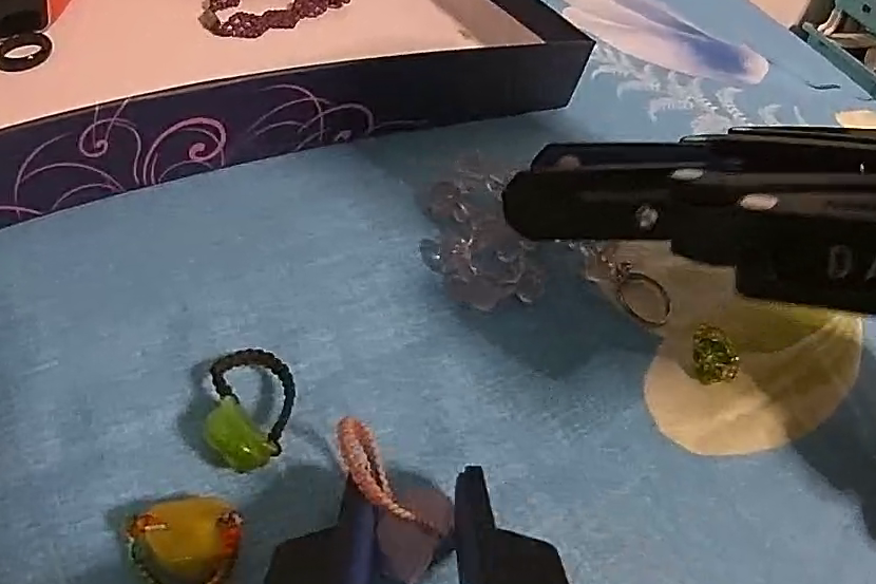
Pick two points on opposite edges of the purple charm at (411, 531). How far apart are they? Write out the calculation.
True size ≈ 1.4 cm
Opposite edges: (383, 512), (441, 551)
Size in pixels = √((441 - 383)² + (551 - 512)²) = 70 px
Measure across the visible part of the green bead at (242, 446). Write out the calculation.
True size ≈ 1.4 cm
Opposite edges: (211, 411), (260, 466)
Size in pixels = √((260 - 211)² + (466 - 411)²) = 74 px
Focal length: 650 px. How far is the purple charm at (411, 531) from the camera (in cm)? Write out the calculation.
Depth = focal length · true size / size in pixels = 650 · 1.4 / 70 = 13.0 cm
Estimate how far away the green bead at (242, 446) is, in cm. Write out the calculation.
Depth = focal length · true size / size in pixels = 650 · 1.4 / 74 = 12.3 cm
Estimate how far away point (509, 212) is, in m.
0.164
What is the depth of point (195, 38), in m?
0.218
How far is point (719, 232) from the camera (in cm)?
12.0
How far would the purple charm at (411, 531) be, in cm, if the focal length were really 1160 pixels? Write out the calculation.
Depth = focal length · true size / size in pixels = 1160 · 1.4 / 70 = 23.2 cm
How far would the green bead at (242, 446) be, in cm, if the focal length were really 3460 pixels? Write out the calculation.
Depth = focal length · true size / size in pixels = 3460 · 1.4 / 74 = 65.5 cm
